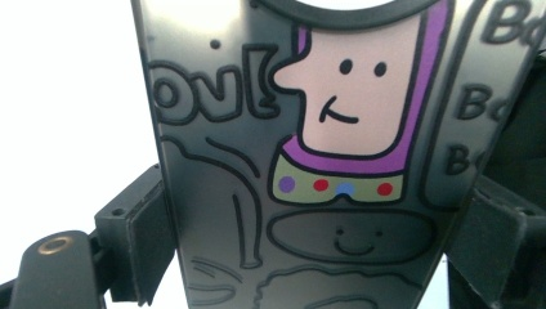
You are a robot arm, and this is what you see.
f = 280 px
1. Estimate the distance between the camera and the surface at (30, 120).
18.1cm
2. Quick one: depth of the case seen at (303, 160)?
6.0cm
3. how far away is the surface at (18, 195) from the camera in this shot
16.8cm
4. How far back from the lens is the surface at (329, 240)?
6.9cm
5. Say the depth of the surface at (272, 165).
6.0cm
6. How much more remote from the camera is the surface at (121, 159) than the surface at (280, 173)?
10.9cm
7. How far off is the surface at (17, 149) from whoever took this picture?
17.6cm
